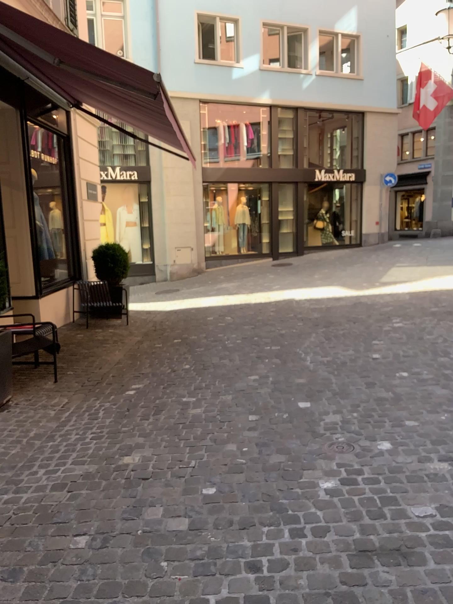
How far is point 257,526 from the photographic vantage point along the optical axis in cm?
225

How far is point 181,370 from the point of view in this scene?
4941mm

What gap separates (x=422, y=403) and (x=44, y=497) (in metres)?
2.51

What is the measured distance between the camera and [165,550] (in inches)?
83.6

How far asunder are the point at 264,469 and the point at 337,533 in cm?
66

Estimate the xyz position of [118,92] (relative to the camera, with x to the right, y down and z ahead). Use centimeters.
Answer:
(-96, -183, 444)

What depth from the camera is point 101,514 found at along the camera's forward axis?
2.44 metres

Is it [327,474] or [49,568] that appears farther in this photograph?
[327,474]

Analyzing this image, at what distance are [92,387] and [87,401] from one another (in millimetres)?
408

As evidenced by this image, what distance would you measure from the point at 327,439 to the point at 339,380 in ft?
3.92

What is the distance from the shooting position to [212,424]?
347cm

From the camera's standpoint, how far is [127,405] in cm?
404

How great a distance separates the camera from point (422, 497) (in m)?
2.36

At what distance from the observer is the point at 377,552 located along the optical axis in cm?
201

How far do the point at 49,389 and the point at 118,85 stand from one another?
2.79 metres

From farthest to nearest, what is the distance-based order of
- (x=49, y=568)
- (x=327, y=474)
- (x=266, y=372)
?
1. (x=266, y=372)
2. (x=327, y=474)
3. (x=49, y=568)

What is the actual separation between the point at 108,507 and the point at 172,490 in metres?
0.32

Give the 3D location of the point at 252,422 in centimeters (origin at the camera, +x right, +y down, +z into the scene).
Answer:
(17, 84, 346)

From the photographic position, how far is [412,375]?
4156 mm

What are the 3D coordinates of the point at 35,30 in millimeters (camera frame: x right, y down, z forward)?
(-1462, -2052, 3840)

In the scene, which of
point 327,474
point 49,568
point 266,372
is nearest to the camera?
point 49,568
